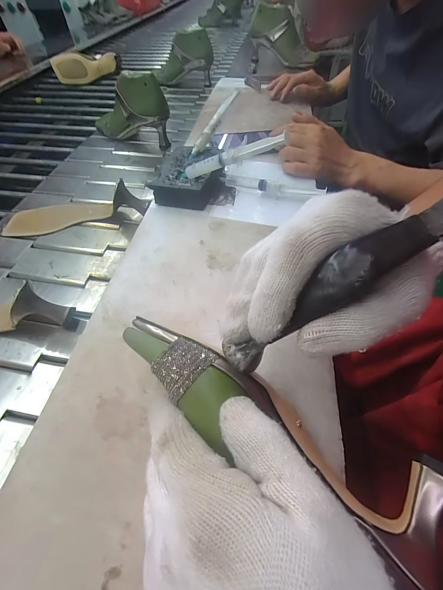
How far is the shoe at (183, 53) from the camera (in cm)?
87.2
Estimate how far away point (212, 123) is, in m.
0.420
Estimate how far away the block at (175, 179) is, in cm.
42.4
